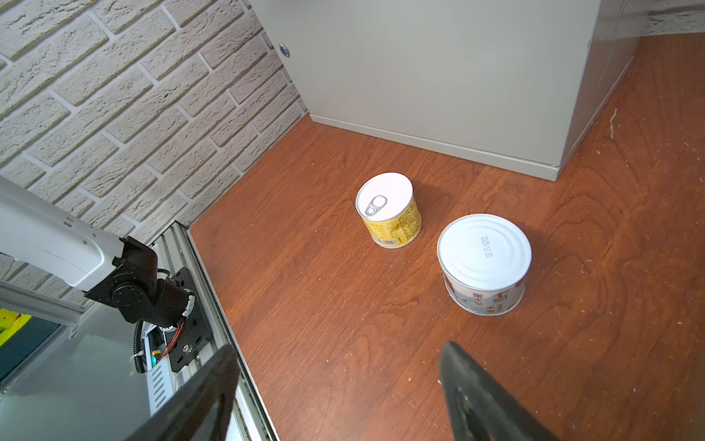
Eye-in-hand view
**Question:** how far forward along the gripper's pointing direction is the small yellow can located at (388,214) relative to the finger tips
Roughly is fine. Tell me briefly.
**Answer:** 21 centimeters along the approach axis.

**Question:** In this image, how far are the gripper's fingertips from the grey-white can located at (483,263)? Roughly is fine. Tell me briefly.
**Answer:** The gap is 18 centimeters.

**Question:** Looking at the image, how far left or right of the fingertips is the small yellow can located at (388,214)? Roughly is fine. Reply in plain English.
**Answer:** 6 centimeters right to line up with the small yellow can located at (388,214).

